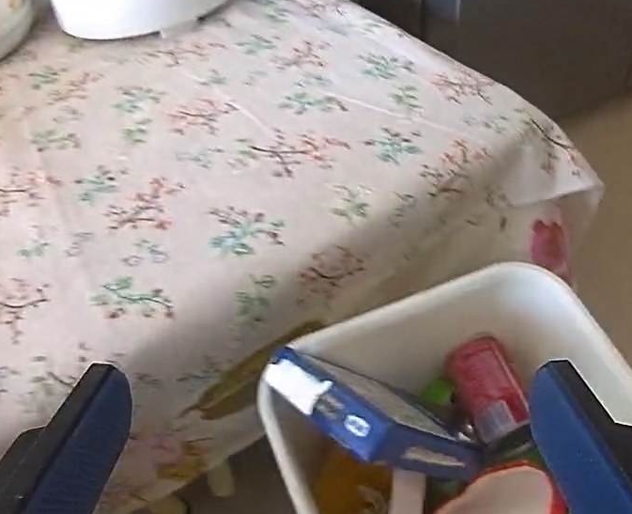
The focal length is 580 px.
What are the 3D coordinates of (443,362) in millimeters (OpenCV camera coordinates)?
(100, 83, 442)

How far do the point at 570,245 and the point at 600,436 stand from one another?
48.7 cm

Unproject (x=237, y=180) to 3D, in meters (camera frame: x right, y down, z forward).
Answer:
(-0.055, -0.052, 0.396)

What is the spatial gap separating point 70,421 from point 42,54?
22.78 inches

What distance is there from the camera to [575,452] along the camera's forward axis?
0.297ft

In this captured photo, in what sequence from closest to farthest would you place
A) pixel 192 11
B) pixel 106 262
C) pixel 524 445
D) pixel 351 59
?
pixel 106 262
pixel 524 445
pixel 351 59
pixel 192 11

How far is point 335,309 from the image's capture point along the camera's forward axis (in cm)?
39.7

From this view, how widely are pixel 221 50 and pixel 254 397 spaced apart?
32.2cm

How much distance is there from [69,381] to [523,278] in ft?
0.995

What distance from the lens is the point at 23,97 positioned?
19.69 inches

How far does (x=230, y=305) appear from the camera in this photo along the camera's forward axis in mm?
335

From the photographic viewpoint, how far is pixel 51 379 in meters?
0.300

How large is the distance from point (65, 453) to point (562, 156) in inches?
17.32

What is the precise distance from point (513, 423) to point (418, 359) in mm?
86

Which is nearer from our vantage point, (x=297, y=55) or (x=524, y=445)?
(x=524, y=445)

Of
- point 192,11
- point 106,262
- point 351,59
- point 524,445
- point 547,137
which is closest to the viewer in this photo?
point 106,262

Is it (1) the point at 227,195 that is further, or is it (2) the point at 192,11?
(2) the point at 192,11

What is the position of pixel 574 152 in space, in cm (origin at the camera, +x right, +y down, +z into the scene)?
(21.2, -8.3, 43.7)

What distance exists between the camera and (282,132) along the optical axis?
16.82 inches

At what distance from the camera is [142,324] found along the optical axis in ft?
1.050

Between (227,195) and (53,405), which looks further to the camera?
(227,195)

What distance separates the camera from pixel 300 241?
1.161 ft

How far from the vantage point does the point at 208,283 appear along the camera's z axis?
1.106 ft
